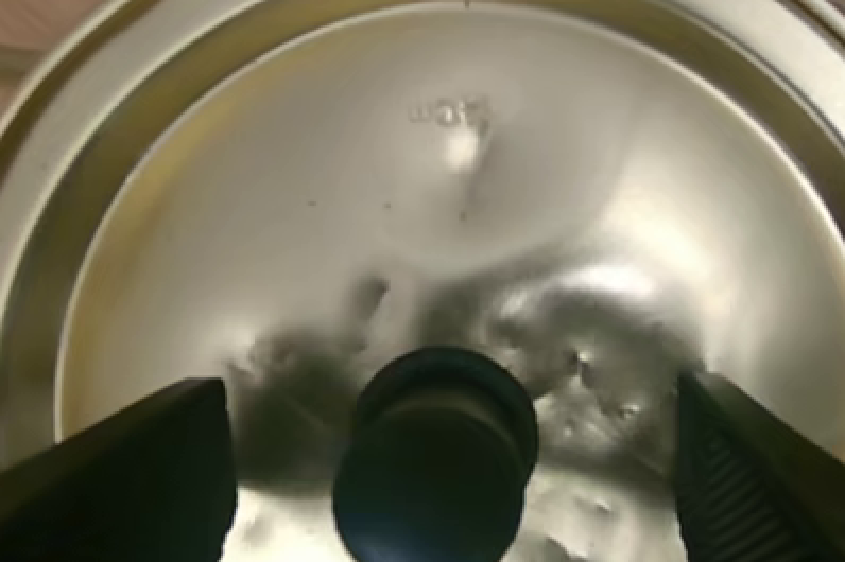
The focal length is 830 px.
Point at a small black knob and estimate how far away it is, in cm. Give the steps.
Position in the image: (436, 467)
Opposite edges: (348, 444), (523, 495)
Apparent size = √((523 - 348)² + (495 - 444)²) = 182 px
True size ≈ 2.4 cm
Depth = focal length · true size / apparent size = 830 · 2.4 / 182 = 10.9 cm
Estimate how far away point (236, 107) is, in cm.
13.7
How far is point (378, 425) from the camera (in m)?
0.108
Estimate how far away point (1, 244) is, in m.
0.128
